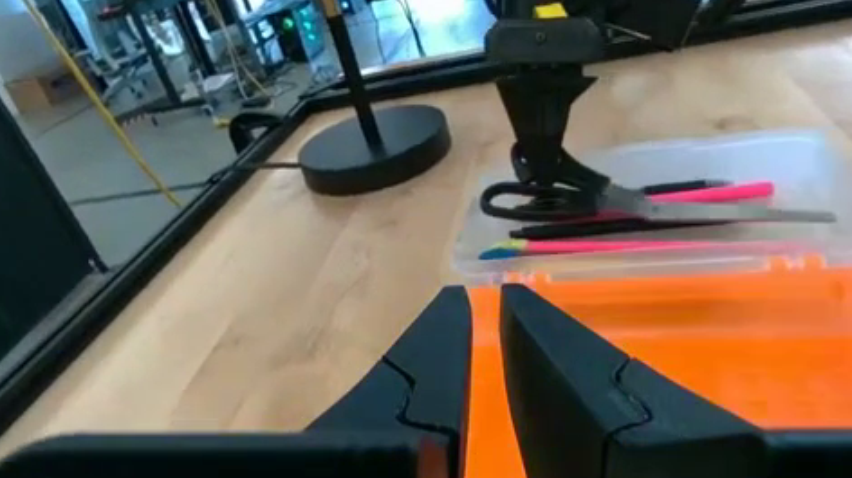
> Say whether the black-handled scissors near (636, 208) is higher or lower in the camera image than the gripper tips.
The black-handled scissors near (636, 208) is higher in the camera image.
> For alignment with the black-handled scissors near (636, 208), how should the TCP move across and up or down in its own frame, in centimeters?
Shift 12.2 cm right and 7.4 cm down.
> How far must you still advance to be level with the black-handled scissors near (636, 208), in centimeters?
Estimated 24.8 cm.
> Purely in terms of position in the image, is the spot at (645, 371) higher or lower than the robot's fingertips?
The spot at (645, 371) is lower in the image.
